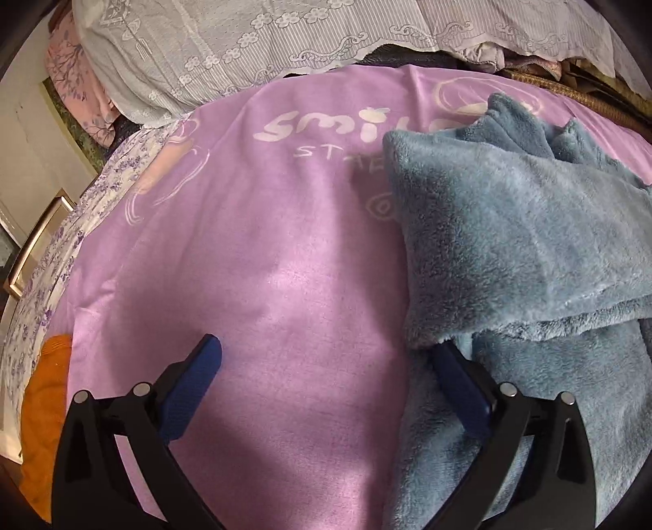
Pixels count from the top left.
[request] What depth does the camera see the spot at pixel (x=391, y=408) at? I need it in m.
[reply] 0.091 m
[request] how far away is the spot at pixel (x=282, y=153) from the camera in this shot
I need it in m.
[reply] 0.215 m
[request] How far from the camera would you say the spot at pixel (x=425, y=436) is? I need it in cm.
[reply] 7.3 cm
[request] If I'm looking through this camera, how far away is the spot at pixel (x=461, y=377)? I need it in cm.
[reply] 7.3 cm
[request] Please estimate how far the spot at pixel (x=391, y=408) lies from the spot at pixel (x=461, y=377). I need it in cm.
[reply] 3.4 cm
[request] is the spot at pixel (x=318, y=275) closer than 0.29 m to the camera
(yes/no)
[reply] yes
